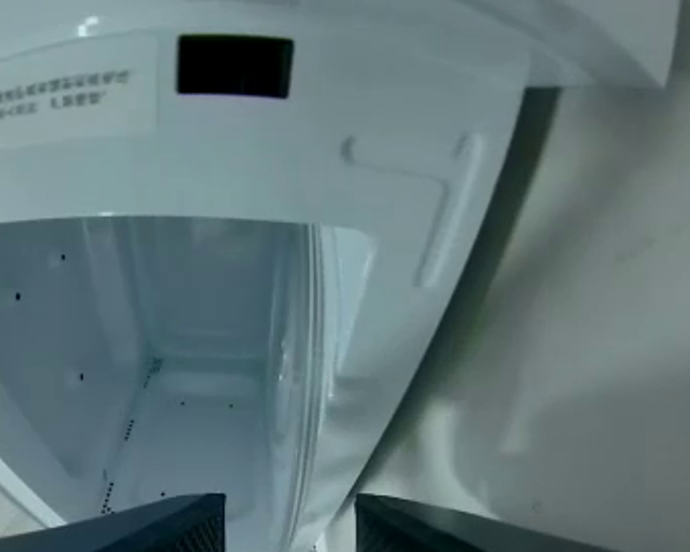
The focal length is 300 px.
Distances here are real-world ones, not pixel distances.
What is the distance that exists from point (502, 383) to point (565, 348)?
3.1 centimetres

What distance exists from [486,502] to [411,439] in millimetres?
68

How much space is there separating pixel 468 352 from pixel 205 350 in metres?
0.35

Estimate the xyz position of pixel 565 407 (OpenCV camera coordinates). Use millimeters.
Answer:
(72, 38, 84)

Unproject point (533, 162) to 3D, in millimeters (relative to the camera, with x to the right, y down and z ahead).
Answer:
(73, -46, 114)

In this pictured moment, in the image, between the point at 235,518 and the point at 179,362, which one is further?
the point at 179,362

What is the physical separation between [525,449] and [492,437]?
0.02m

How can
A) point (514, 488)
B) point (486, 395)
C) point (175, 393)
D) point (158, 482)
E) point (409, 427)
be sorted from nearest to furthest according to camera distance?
point (514, 488) < point (486, 395) < point (409, 427) < point (158, 482) < point (175, 393)

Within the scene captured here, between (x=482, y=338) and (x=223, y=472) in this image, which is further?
(x=223, y=472)

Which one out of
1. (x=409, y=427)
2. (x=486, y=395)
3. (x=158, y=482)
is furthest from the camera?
(x=158, y=482)

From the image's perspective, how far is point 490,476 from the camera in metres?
0.10

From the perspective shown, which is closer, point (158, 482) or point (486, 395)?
point (486, 395)

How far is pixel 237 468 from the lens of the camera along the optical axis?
0.871ft

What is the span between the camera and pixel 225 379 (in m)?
0.37

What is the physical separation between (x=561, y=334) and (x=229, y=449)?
0.33m

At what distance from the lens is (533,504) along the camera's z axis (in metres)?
0.08

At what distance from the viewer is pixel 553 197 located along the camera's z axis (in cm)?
10.5

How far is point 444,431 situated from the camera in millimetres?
139

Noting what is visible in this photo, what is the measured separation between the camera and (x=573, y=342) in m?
0.09

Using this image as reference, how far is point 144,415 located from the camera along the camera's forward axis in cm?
28.1

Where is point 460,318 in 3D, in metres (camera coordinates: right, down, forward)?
(0.057, 0.019, 0.148)

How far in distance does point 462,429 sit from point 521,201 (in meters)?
0.10

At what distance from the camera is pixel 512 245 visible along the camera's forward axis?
0.12m
